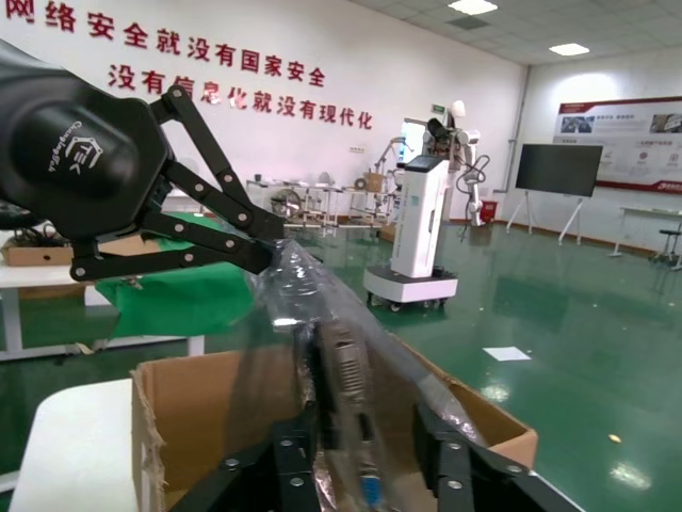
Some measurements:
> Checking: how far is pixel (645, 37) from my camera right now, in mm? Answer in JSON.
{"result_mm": 5449}
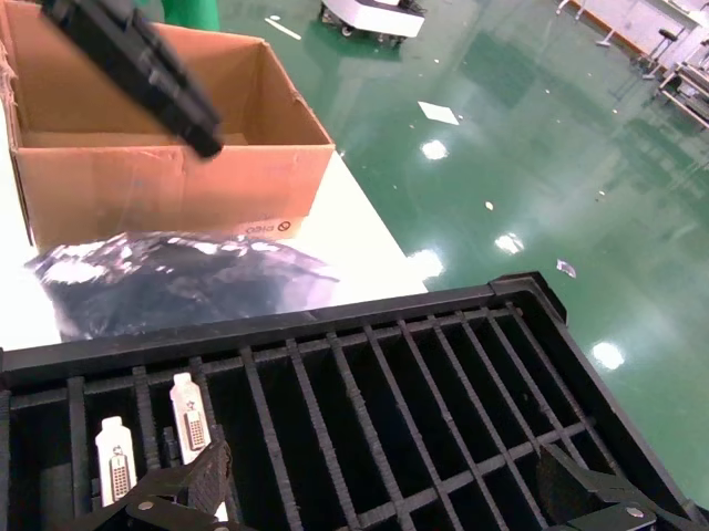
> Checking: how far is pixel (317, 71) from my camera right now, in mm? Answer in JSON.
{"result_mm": 2495}
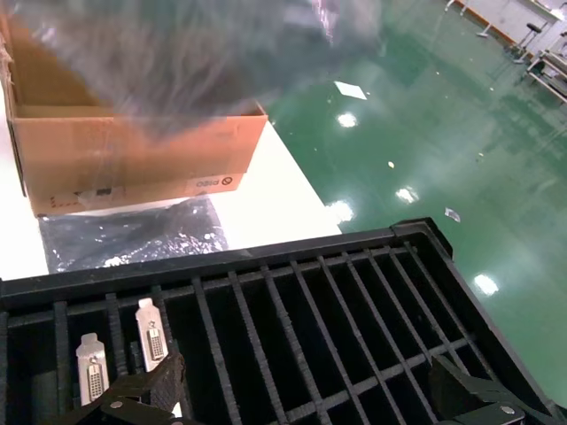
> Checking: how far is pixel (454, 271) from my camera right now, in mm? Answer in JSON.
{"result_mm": 486}
